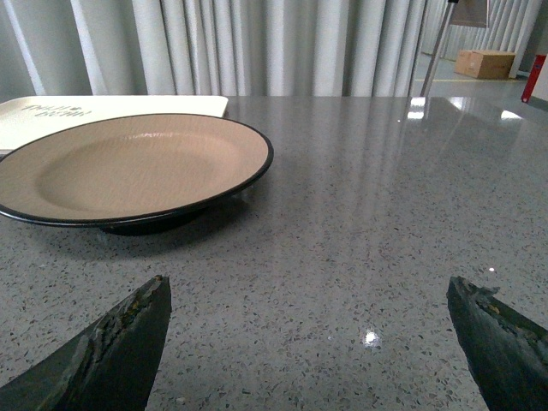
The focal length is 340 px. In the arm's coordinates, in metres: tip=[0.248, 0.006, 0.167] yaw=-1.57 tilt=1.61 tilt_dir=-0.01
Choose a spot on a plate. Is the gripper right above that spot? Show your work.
Plate: at (111, 173)
Going straight down, the gripper lands: below the image
Offset right in the image ≈ -0.163 m
Offset up in the image ≈ 0.223 m
Image right, in the arm's axes = (cos(yaw), sin(yaw)) = (cos(-1.57), sin(-1.57)) = (0.001, -1.000)
Image up, in the arm's axes = (-sin(yaw), cos(yaw)) = (1.000, 0.001)
Move = offset right × image right + offset up × image up = -0.163 × (0.001, -1.000) + 0.223 × (1.000, 0.001) = (0.223, 0.163) m
Goal = tip + move = (0.248, 0.006) + (0.223, 0.163) = (0.471, 0.169) m
Length of the move = √(0.223² + 0.163²) = 0.276 m
Lined up (within 0.02 m)? 0.276 ≥ 0.02, so no
